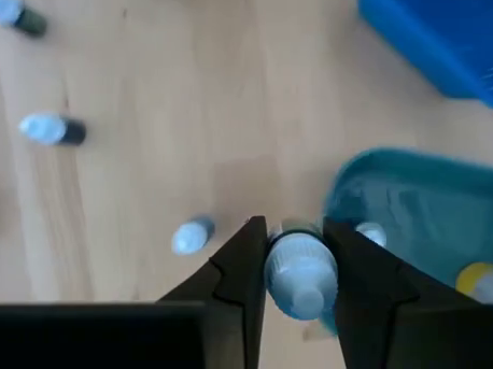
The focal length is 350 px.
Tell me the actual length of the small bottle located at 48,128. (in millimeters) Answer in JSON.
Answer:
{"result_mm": 43}
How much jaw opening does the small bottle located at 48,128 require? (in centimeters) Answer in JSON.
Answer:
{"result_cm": 1.9}
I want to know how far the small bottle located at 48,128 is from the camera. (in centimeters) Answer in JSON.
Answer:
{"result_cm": 21.0}
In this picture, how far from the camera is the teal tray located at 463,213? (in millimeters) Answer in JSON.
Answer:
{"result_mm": 231}
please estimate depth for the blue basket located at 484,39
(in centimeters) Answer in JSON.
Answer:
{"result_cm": 23.1}
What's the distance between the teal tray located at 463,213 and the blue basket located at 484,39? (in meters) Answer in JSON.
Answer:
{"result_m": 0.117}
